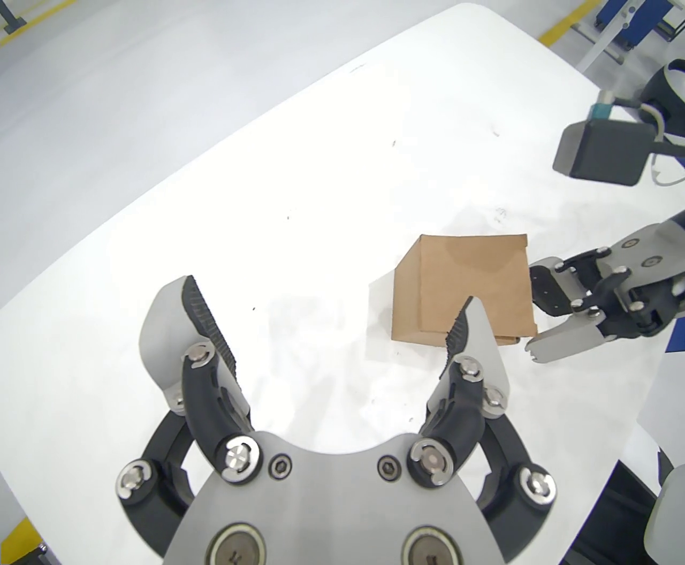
Query: how far is it the carton at (x=459, y=289) to point (x=345, y=186)
Report lengths in metres. A rough figure will do.
Result: approx. 0.19 m
Query: How far away from the viewer does point (x=488, y=491) sit in metres? A rough figure will do.
Result: approx. 0.07 m
Query: Next, the distance between point (x=172, y=324) and point (x=488, y=491). Report lengths in metres. A rough figure will do.
Result: approx. 0.11 m
Query: Now find how far point (x=87, y=242) is from point (x=132, y=75). Report lengths in metres. A rough figure will do.
Result: approx. 1.62 m
Query: farther from camera: point (x=268, y=117) than the carton at (x=459, y=289)?
Result: yes
Query: What's the camera depth reading for point (x=345, y=186) in metres? A rough figure will do.
Result: approx. 0.31 m
Query: How far away from the viewer does point (x=306, y=91) sit in metres? A rough figure will do.
Result: approx. 0.35 m
Query: i need the depth for point (x=87, y=242)
Report lengths in metres. A rough figure will do.
Result: approx. 0.26 m
